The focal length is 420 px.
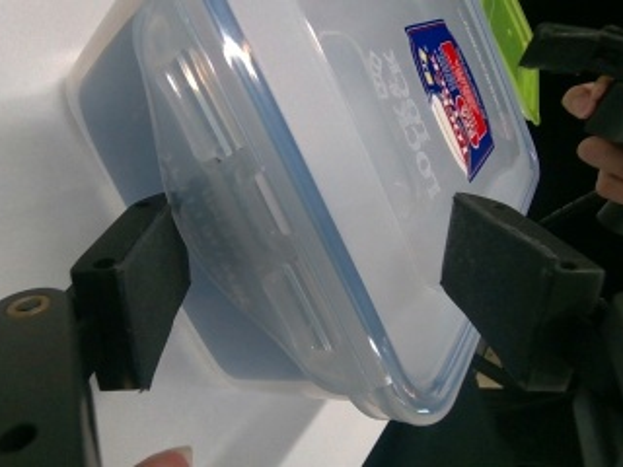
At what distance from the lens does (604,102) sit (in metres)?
0.21

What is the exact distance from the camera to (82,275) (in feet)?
0.21

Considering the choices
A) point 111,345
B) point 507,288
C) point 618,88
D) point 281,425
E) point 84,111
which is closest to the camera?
point 111,345

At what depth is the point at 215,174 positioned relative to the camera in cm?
8.3

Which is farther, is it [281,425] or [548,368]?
[281,425]

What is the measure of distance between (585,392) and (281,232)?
5.9cm

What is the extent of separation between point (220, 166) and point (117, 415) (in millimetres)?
74

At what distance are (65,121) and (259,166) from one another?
0.07 meters

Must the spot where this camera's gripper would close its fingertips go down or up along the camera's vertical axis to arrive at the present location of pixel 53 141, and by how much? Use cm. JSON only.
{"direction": "up", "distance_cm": 2.1}

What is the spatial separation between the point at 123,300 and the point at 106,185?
0.223 feet

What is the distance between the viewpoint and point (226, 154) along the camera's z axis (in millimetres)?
80

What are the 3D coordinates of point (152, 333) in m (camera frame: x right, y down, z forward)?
(-0.029, 0.018, 0.076)

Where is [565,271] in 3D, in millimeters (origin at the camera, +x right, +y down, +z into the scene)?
(44, 7, 75)

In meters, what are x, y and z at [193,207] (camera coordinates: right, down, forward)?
(-0.023, -0.005, 0.082)

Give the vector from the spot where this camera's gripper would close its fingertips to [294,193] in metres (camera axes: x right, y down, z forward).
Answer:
(-0.002, -0.003, -0.028)

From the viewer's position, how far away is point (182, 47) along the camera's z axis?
7.5 cm

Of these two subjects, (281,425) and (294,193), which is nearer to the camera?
(294,193)

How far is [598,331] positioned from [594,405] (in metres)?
0.01

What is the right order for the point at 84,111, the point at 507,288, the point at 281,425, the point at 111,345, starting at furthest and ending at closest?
1. the point at 281,425
2. the point at 84,111
3. the point at 507,288
4. the point at 111,345

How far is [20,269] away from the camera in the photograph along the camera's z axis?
0.323 feet

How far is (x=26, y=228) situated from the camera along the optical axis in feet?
0.33

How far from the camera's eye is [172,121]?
8.2 centimetres

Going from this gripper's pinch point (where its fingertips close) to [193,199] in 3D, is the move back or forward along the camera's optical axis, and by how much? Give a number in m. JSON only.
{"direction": "back", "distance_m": 0.027}

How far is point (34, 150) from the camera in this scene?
0.353 feet

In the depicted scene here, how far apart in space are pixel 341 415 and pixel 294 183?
125mm

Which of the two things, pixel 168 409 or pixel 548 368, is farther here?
pixel 168 409

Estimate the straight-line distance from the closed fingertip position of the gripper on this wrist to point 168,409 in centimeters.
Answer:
6.8
